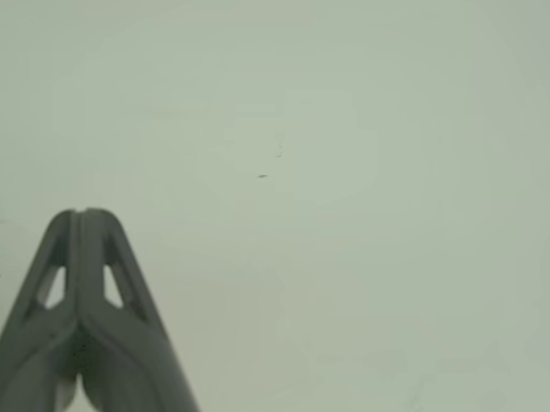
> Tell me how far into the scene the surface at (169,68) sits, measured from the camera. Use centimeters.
60.3
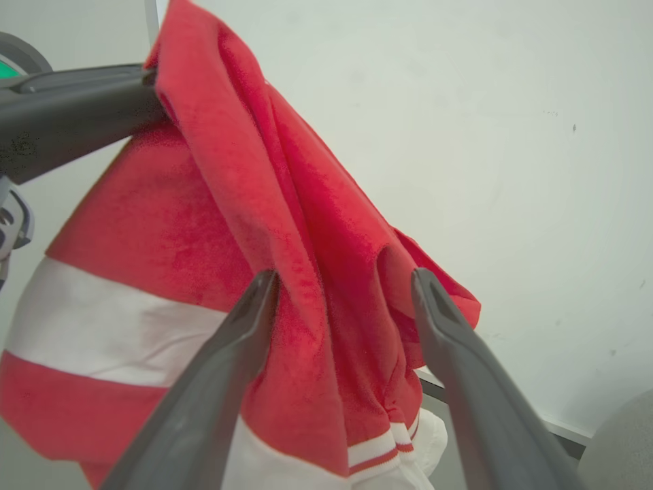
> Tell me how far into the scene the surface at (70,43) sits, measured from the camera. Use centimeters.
66.4
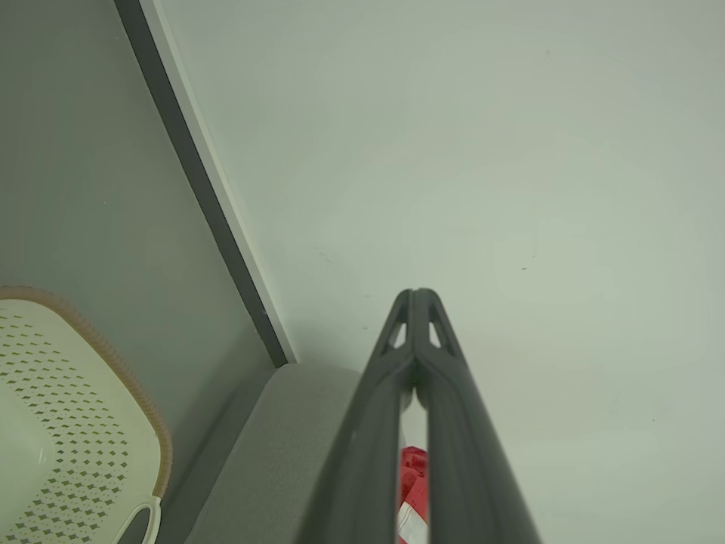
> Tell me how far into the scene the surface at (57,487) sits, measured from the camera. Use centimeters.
43.9
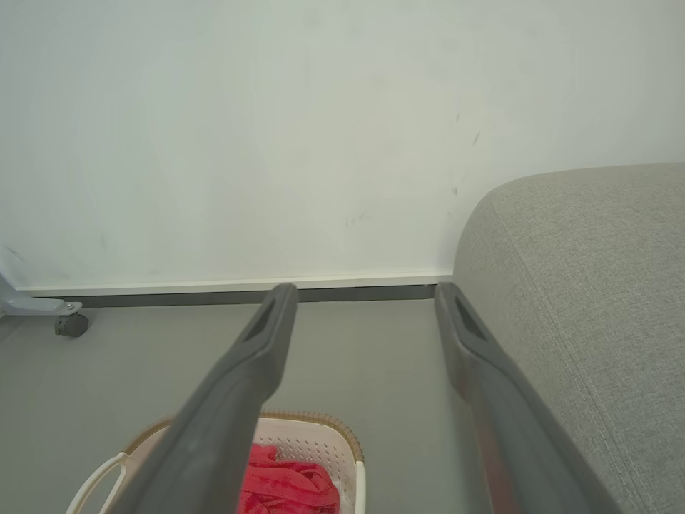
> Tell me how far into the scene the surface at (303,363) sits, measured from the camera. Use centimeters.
68.7
